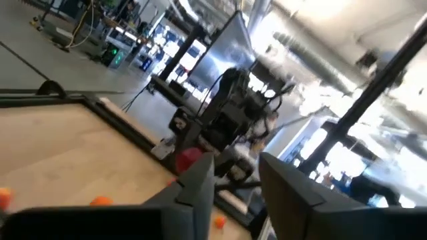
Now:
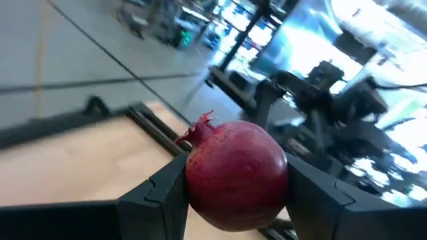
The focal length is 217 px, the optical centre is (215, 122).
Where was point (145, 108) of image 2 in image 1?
[96, 98]
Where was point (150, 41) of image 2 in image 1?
[77, 56]
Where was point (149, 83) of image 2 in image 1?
hidden
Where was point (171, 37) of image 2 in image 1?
[100, 54]
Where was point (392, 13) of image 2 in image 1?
[292, 52]
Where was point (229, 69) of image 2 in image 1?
[168, 79]
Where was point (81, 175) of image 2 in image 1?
[50, 138]
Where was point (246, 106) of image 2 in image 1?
[185, 108]
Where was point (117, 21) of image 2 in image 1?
[35, 30]
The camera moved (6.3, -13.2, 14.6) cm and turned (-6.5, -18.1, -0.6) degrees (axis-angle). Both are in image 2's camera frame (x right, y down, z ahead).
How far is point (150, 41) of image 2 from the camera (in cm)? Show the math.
Match in image 1: (77, 56)
Lens distortion: small
Without the rotation = (77, 56) rotated by (6.5, 18.1, 0.6) degrees = (157, 38)
Disparity in x = 157 - 150 = 7 px, too small to triangulate
Depth by eye ≈ 422.3 cm
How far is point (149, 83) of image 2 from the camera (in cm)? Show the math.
Match in image 1: hidden, so can't triangulate
Depth by eye ≈ 284.6 cm
